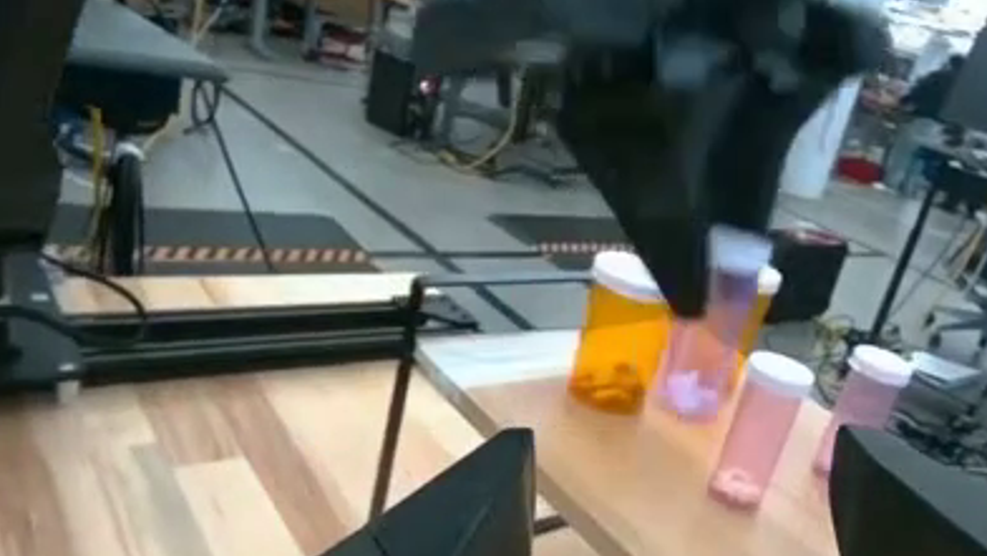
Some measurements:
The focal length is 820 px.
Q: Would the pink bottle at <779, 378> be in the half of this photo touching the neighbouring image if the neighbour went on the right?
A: yes
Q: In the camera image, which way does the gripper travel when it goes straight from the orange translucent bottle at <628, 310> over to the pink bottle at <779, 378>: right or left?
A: right
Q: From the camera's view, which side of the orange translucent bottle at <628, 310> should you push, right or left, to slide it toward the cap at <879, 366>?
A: left
